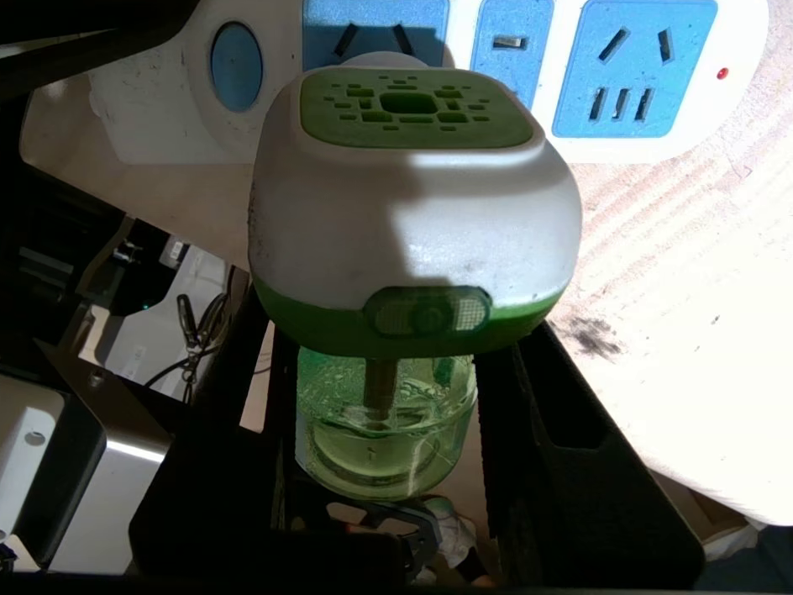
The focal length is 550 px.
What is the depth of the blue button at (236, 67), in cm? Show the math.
True size ≈ 1.6 cm
Edges: (209, 67), (263, 67)
Size in pixels = 263 - 209 = 54 px
Depth = focal length × true size / size in pixels = 550 × 1.6 / 54 = 16.3 cm
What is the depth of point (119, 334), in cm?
86.3
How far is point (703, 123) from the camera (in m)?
0.18
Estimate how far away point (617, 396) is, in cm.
25.9
